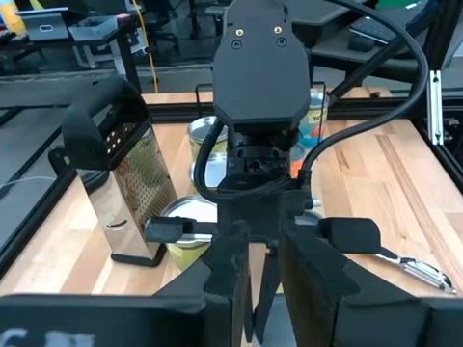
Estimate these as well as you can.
Prompt: If the frame stays fixed, which way must the picture move to put the steel box grater in the centre, left or right?
Response: Right

Prompt: If the steel box grater is the target, is a leftward correction in the camera view the wrong move?
Response: No

